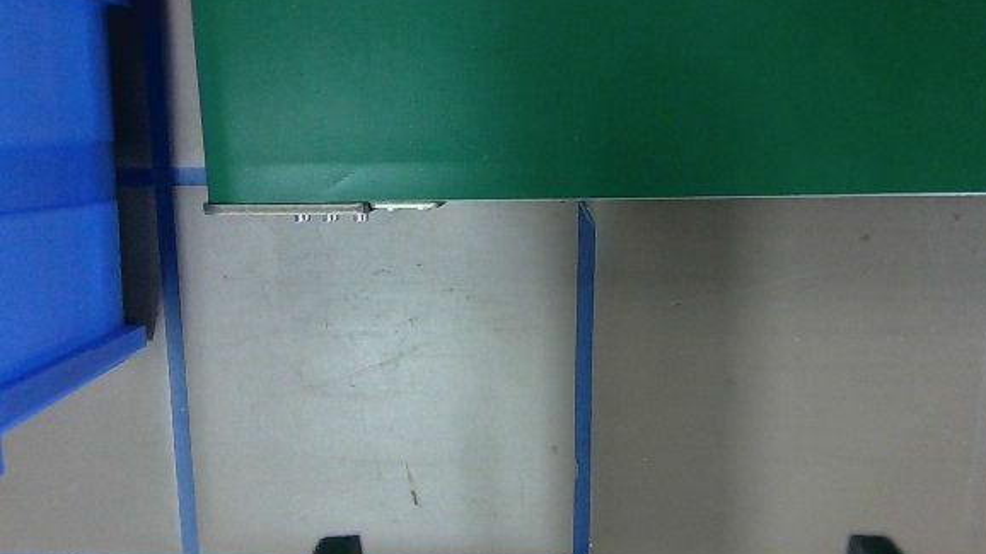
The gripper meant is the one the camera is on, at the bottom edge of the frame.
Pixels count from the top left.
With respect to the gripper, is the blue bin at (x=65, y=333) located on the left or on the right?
Left.

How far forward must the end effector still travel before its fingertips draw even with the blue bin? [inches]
Roughly 9.1 inches.

